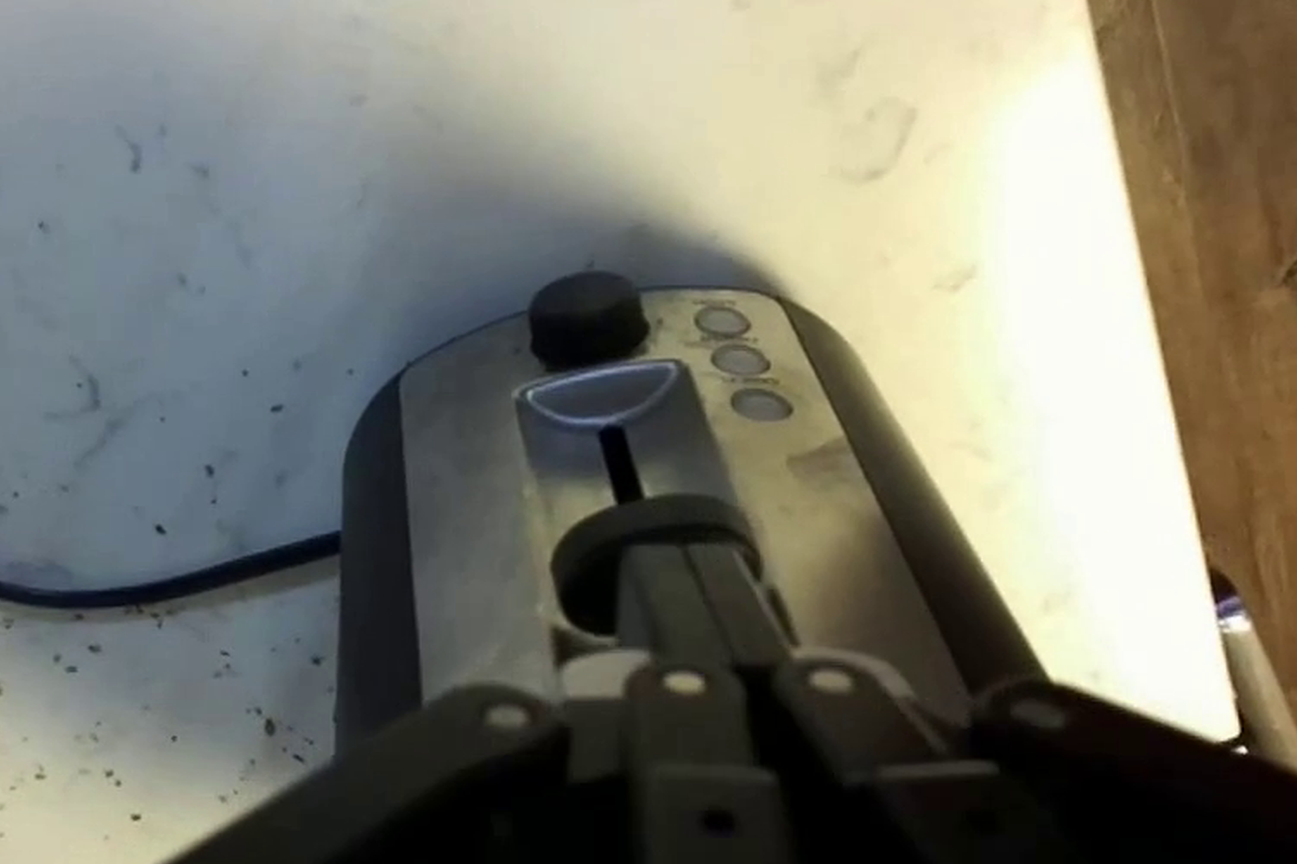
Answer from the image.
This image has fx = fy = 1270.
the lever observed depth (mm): 222
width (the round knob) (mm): 28
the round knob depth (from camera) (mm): 301
